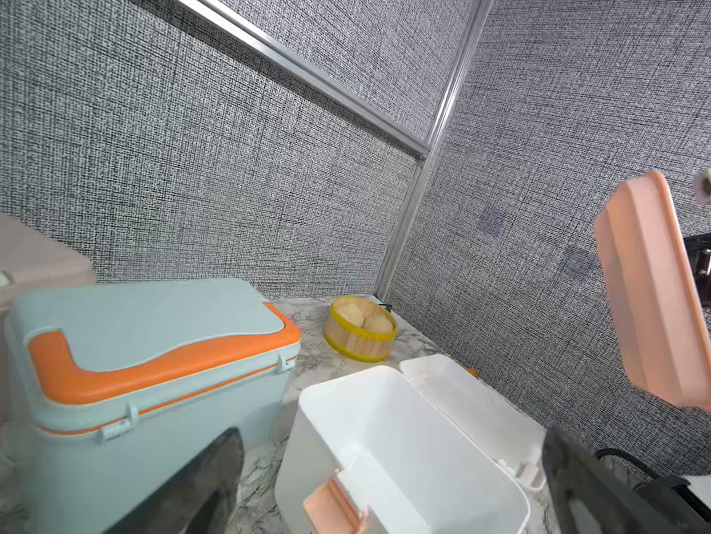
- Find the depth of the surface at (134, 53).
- 484 mm.
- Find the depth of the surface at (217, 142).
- 597 mm.
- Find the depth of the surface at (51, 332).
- 252 mm.
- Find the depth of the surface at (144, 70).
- 499 mm.
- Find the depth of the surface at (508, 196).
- 749 mm.
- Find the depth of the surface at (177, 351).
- 274 mm.
